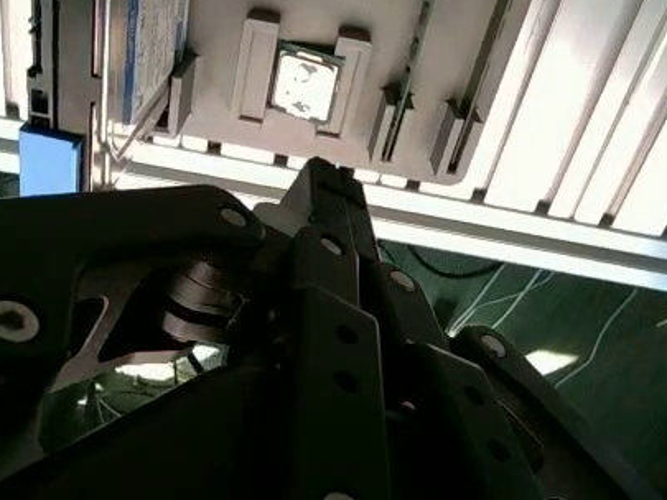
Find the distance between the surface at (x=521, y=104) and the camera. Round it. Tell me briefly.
Roughly 15 in.
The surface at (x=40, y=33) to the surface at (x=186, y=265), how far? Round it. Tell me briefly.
About 5 in.
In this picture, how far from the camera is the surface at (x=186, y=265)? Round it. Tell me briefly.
Its depth is about 4 in.
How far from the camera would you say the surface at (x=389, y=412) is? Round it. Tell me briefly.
The camera is 4 in from the surface at (x=389, y=412).
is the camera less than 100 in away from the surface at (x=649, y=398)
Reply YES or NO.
YES
